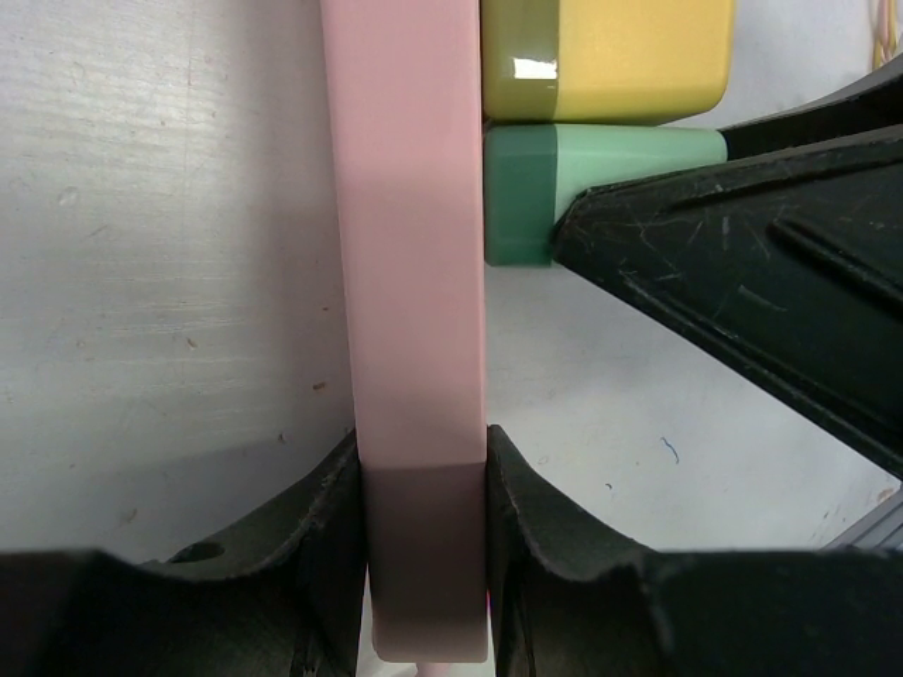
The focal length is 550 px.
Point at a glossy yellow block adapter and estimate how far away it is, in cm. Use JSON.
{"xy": [562, 59], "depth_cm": 9.5}
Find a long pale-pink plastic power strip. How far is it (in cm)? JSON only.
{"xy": [402, 57], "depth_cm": 9.3}
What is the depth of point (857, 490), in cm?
44.9
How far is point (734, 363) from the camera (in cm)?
9.8
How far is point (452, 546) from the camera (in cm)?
11.9
